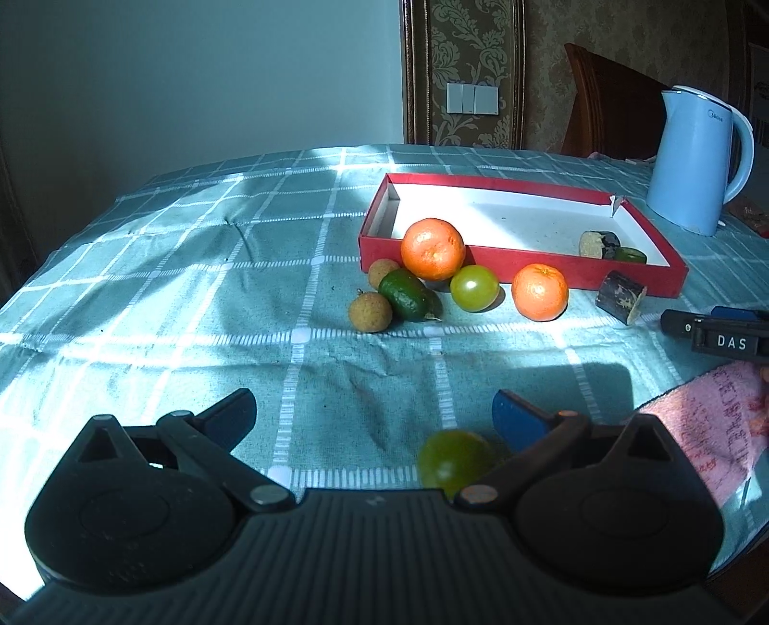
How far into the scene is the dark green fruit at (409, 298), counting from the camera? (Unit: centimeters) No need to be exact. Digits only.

24

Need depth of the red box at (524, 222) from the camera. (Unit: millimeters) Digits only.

380

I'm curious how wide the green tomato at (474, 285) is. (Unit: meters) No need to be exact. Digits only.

0.03

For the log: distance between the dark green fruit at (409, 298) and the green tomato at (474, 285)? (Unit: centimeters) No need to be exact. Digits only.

5

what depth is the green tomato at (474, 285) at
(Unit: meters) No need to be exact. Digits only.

0.24

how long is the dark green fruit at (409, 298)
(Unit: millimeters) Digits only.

44

